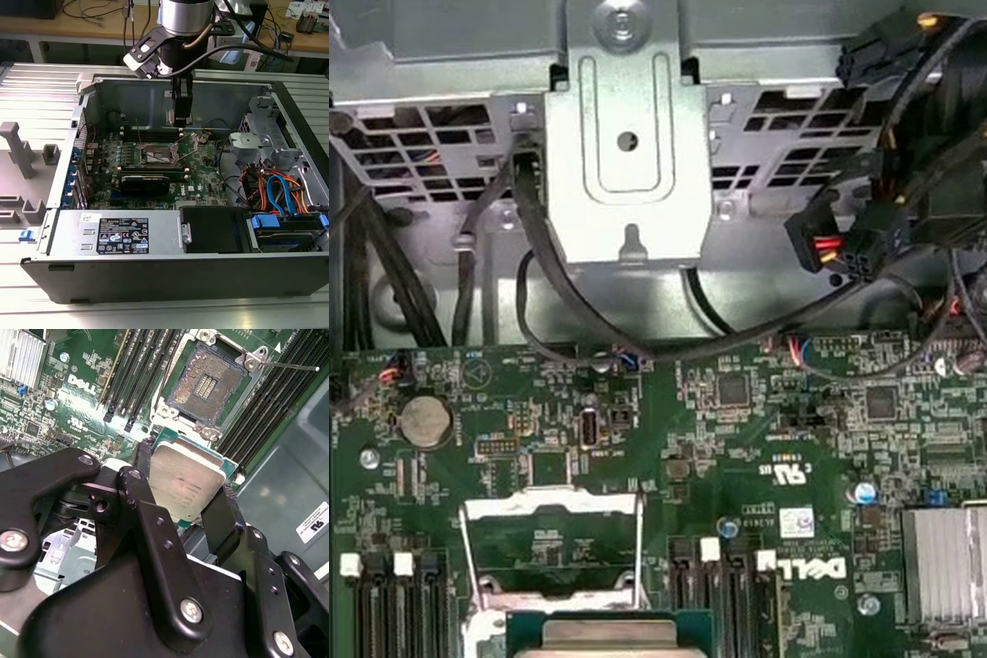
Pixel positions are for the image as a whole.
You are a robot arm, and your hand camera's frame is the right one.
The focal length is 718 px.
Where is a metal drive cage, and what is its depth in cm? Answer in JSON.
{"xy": [628, 132], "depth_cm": 21.0}
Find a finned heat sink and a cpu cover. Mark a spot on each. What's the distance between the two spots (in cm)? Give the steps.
Finned heat sink: pixel (969, 561), depth: about 26.6 cm
Cpu cover: pixel (553, 498), depth: about 28.4 cm
Difference in the image plane: about 15.8 cm
Depth difference = 28.4 - 26.6 = 1.8 cm
Distance = sqrt(difference in the image plane^2 + depth difference^2) = sqrt(15.8^2 + 1.8^2) = 15.9 cm
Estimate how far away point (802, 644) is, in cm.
27.6
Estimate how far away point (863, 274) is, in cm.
20.3
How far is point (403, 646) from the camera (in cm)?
27.9
